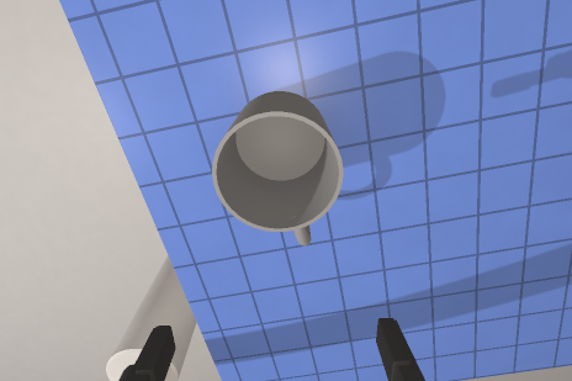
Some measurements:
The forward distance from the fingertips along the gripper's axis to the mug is 0.189 m.
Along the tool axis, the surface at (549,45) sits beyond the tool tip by 0.188 m.
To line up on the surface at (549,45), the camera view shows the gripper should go up.
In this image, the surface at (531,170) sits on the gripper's right.
